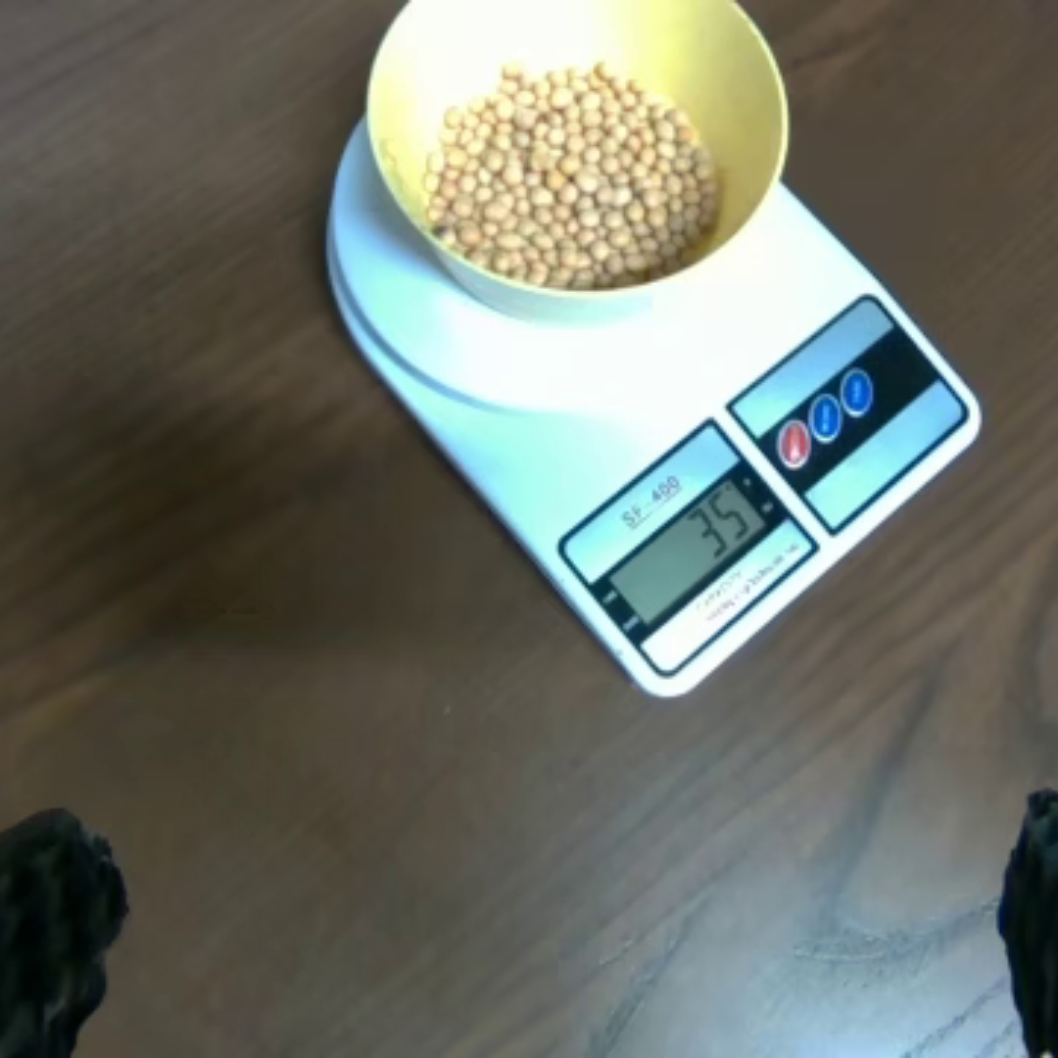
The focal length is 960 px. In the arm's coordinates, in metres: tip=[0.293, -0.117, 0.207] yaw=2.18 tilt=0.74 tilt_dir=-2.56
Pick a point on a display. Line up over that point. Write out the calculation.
Display: at (718, 524)
Spot straight below the gripper: (543, 828)
Gap right in the picture ≈ 0.054 m
Gap up in the picture ≈ 0.094 m
Picture right, in the arm's axes = (cos(yaw), sin(yaw)) = (cos(2.18), sin(2.18)) = (-0.572, 0.820)
Picture up, in the arm's axes = (-sin(yaw), cos(yaw)) = (-0.820, -0.572)
Move = gap right × picture right + gap up × picture up = 0.054 × (-0.572, 0.820) + 0.094 × (-0.820, -0.572) = (-0.108, -0.009) m
Goal = tip + move = (0.293, -0.117) + (-0.108, -0.009) = (0.185, -0.126) m
Length of the move = √((-0.108)² + (-0.009)²) = 0.108 m
Lined up already (within 0.02 m)? 0.108 ≥ 0.02, so no
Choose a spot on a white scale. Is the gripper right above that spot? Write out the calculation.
White scale: at (692, 442)
Spot straight below the gripper: (543, 828)
Gap right in the picture ≈ 0.046 m
Gap up in the picture ≈ 0.120 m
Picture right, in the arm's axes = (cos(yaw), sin(yaw)) = (cos(2.18), sin(2.18)) = (-0.572, 0.820)
Picture up, in the arm's axes = (-sin(yaw), cos(yaw)) = (-0.820, -0.572)
Move = gap right × picture right + gap up × picture up = 0.046 × (-0.572, 0.820) + 0.120 × (-0.820, -0.572) = (-0.125, -0.031) m
Goal = tip + move = (0.293, -0.117) + (-0.125, -0.031) = (0.168, -0.148) m
Length of the move = √((-0.125)² + (-0.031)²) = 0.129 m
Lined up (within 0.02 m)? 0.129 ≥ 0.02, so no
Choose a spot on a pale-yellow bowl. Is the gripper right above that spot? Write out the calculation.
Pale-yellow bowl: at (686, 45)
Spot straight below the gripper: (543, 828)
Gap right in the picture ≈ 0.039 m
Gap up in the picture ≈ 0.235 m
Picture right, in the arm's axes = (cos(yaw), sin(yaw)) = (cos(2.18), sin(2.18)) = (-0.572, 0.820)
Picture up, in the arm's axes = (-sin(yaw), cos(yaw)) = (-0.820, -0.572)
Move = gap right × picture right + gap up × picture up = 0.039 × (-0.572, 0.820) + 0.235 × (-0.820, -0.572) = (-0.215, -0.102) m
Goal = tip + move = (0.293, -0.117) + (-0.215, -0.102) = (0.078, -0.219) m
Length of the move = √((-0.215)² + (-0.102)²) = 0.238 m
Lined up (within 0.02 m)? 0.238 ≥ 0.02, so no
